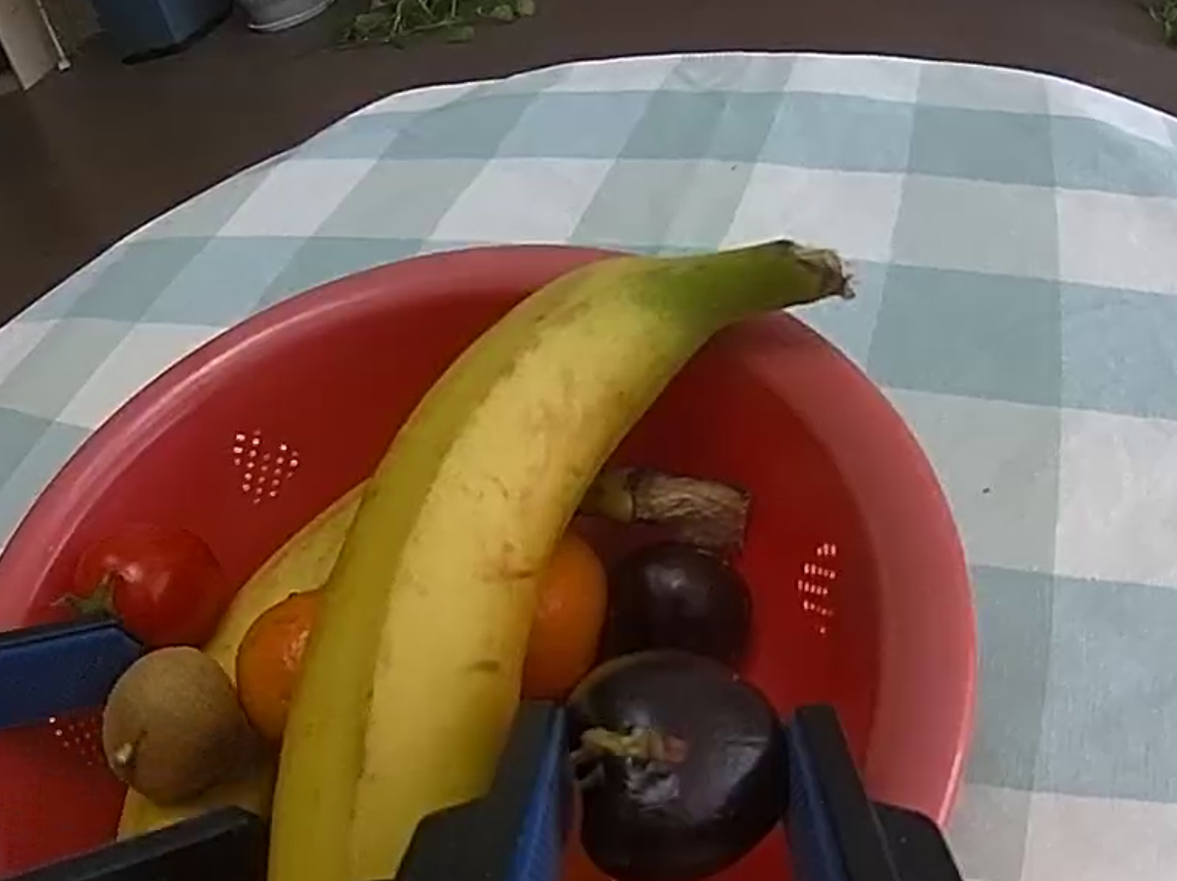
Moving the dark purple fruit at [681, 756] and the orange at [268, 645] only sideways so that one eclipses the other as seen from the camera, which does the eclipsing, the orange at [268, 645] or the dark purple fruit at [681, 756]?
Answer: the dark purple fruit
From the camera's view, which of right or left makes the statement 'the dark purple fruit at [681, 756] lies to the ___ of the tomato at [156, 575]' true?
Answer: right
If a robot sorting these two by position mixed up its rule and ordered them right-to-left instead of left-to-right, which comes first, the dark purple fruit at [681, 756] or the tomato at [156, 575]?
Answer: the dark purple fruit
To drag a selection box from the center of the tomato at [156, 575] to the center of the dark purple fruit at [681, 756] in top-origin pixel coordinates, would the y displacement be positive or negative?
Answer: positive
